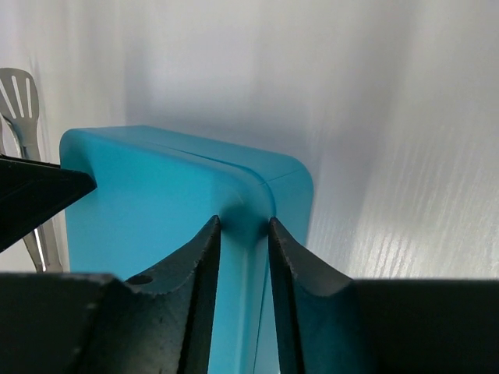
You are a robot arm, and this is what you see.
Is the separation between the teal box at (164, 181) and the tool tip below 2.9 inches?

yes

